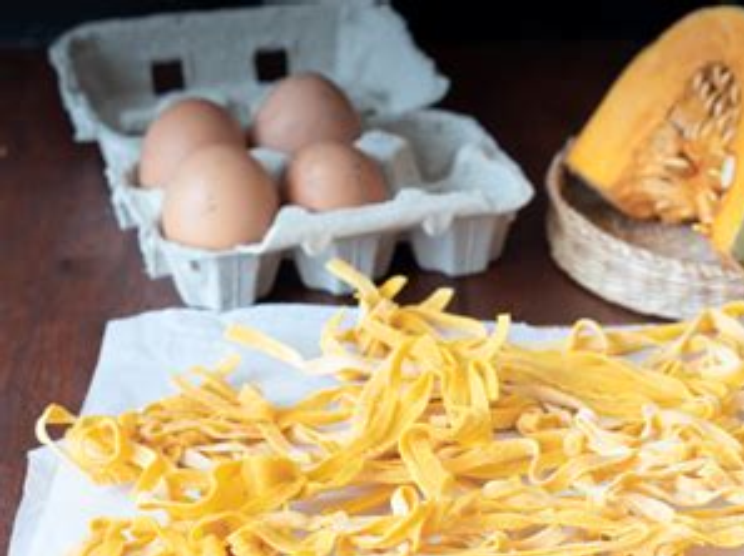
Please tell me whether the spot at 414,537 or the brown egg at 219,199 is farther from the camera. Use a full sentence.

Comparing the spot at 414,537 with the brown egg at 219,199, the object at greater depth is the brown egg at 219,199.

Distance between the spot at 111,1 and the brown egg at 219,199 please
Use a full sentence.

The estimated distance from the brown egg at 219,199 to the spot at 111,1 is 0.29 m.

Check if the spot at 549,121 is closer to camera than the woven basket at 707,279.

Nope.

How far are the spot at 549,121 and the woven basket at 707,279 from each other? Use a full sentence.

The direct distance between the spot at 549,121 and the woven basket at 707,279 works out to 0.22 m.

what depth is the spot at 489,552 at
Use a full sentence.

The spot at 489,552 sits 1.03 m from the camera.

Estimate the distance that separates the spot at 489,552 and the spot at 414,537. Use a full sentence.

Going straight from the spot at 489,552 to the spot at 414,537 covers 0.03 m.

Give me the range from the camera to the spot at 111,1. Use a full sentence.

In this image, the depth of the spot at 111,1 is roughly 1.45 m.

